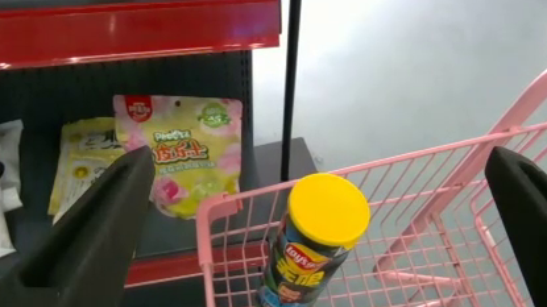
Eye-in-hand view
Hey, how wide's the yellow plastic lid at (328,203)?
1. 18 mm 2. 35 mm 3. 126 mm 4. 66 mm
4

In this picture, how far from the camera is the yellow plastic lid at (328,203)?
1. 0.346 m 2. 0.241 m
1

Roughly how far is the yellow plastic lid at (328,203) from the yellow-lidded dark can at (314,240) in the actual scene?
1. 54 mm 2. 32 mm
2

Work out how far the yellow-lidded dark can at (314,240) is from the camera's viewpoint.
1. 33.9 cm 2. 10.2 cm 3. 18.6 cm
1

